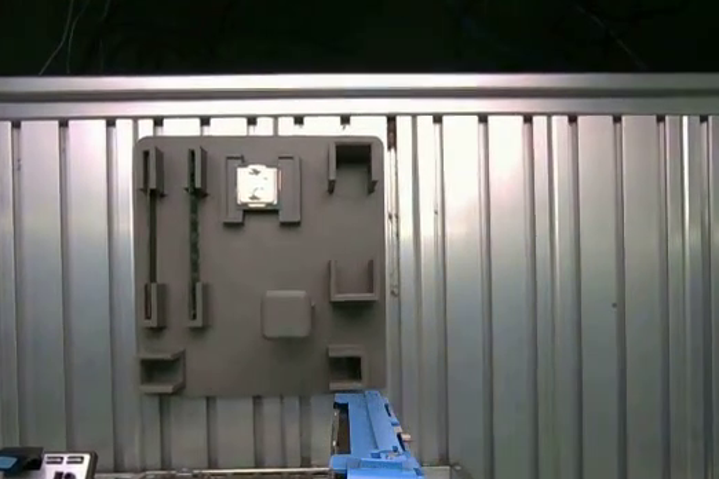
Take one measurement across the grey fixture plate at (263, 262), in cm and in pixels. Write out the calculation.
Actual size ≈ 21.7 cm
Edges: (259, 136), (259, 395)
Size in pixels = 395 − 136 = 259 px
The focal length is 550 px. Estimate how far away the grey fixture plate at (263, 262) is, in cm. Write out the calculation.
Distance from the camera = focal length × actual size / size in pixels = 550 × 21.7 / 259 = 46.1 cm
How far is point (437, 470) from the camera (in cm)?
46.1
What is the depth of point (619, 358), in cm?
47.8
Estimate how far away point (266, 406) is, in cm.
46.5
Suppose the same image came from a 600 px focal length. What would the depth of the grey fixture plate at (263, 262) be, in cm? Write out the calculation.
Distance from the camera = focal length × actual size / size in pixels = 600 × 21.7 / 259 = 50.3 cm
